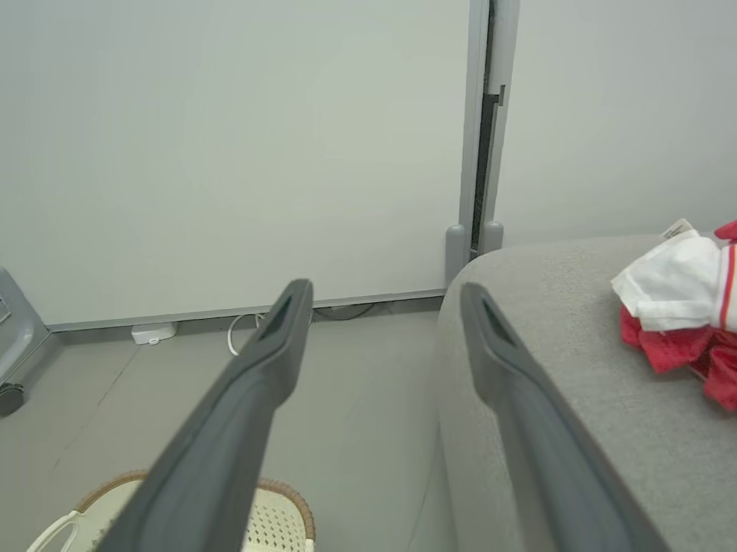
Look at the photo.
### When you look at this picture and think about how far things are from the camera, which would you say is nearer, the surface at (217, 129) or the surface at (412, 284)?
The surface at (217, 129).

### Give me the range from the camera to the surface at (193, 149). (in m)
Around 0.660 m.

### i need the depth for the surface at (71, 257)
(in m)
Around 0.770 m.

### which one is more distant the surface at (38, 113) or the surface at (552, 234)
The surface at (552, 234).

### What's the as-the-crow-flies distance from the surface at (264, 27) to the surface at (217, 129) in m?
Around 0.179 m.

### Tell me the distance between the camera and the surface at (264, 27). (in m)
Around 0.561 m.

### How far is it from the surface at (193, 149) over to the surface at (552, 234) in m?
Around 0.719 m.

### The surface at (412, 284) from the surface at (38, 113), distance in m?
Around 0.741 m.

